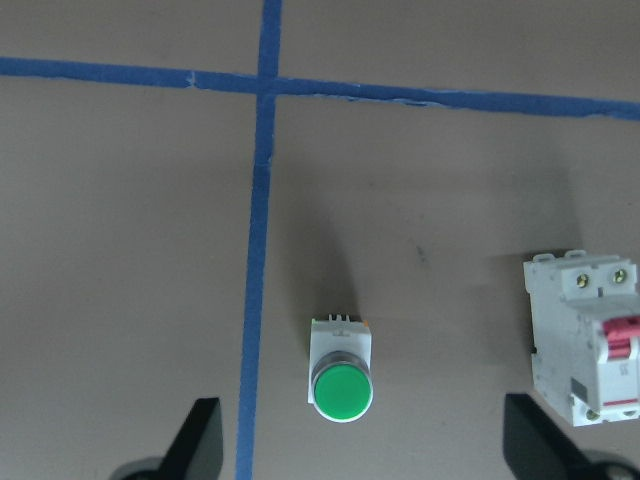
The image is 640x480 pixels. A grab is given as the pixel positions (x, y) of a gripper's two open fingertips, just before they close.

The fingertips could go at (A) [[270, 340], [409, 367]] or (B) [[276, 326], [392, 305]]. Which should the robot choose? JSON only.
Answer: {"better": "A", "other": "slips"}

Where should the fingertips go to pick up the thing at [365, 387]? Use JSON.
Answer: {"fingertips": [[286, 360], [391, 364]]}

